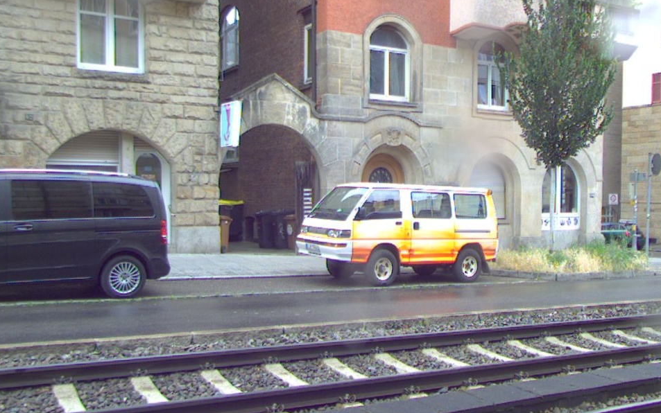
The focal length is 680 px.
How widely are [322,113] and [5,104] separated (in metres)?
7.42

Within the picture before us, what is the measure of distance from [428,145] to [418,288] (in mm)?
7240

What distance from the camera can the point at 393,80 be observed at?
63.9ft

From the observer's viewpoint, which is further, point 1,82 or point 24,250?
point 1,82

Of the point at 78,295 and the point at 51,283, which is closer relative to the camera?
the point at 78,295

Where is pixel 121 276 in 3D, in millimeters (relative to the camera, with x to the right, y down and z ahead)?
(-3263, 1058, 10682)

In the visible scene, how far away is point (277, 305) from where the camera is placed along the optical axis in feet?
32.4

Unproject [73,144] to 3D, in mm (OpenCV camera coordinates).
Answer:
(-5674, -1323, 15255)

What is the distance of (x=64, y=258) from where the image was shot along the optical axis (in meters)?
10.3

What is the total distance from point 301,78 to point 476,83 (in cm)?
765

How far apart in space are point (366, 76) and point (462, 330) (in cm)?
1529

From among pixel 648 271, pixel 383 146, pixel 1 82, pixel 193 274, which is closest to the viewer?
pixel 193 274

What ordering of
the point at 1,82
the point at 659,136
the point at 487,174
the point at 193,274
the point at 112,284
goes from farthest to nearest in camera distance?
the point at 659,136
the point at 487,174
the point at 1,82
the point at 193,274
the point at 112,284

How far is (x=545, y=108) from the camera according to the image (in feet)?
54.1

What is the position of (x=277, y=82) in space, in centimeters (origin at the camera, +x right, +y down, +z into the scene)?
(-131, -298, 1720)

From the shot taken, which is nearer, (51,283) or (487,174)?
(51,283)

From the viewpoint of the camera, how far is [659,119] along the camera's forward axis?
38.8 metres

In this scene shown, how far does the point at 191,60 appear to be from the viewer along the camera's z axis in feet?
52.7

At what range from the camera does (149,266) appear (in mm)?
10914

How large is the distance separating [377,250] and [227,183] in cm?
1156

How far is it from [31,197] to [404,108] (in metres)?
11.4

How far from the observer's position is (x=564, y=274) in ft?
51.0

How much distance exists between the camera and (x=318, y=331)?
26.1 feet
